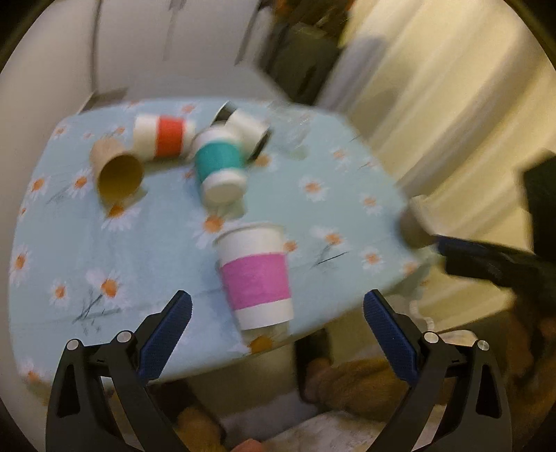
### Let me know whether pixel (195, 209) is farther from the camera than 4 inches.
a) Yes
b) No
a)

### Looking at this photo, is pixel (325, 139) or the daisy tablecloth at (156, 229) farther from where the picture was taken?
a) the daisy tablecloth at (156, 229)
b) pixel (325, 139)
b)

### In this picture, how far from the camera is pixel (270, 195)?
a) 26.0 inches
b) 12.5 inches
b)

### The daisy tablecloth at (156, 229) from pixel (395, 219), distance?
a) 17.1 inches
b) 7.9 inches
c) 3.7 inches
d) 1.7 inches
a)

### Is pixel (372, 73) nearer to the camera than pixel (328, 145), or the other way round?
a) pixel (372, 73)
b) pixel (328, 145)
b)

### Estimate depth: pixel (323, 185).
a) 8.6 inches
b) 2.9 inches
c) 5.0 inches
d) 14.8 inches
d)

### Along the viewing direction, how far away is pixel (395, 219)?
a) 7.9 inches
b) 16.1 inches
b)

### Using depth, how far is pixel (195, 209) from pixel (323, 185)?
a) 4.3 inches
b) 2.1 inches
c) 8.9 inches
c)

